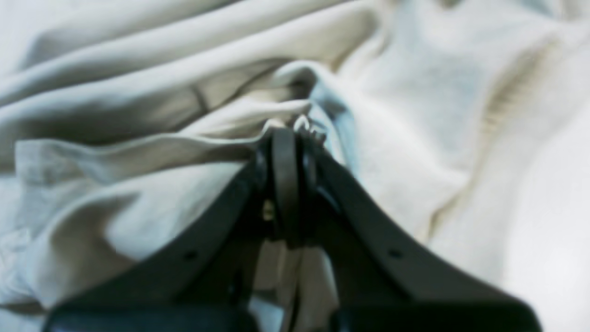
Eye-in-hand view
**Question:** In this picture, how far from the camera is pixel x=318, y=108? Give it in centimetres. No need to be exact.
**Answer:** Pixel x=318, y=108 appears at a camera distance of 12 centimetres.

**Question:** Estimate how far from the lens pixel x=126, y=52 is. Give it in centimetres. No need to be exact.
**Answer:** By my estimate, pixel x=126, y=52 is 12 centimetres from the camera.

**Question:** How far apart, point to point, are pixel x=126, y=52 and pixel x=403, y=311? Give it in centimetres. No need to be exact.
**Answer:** From pixel x=126, y=52 to pixel x=403, y=311 it is 15 centimetres.

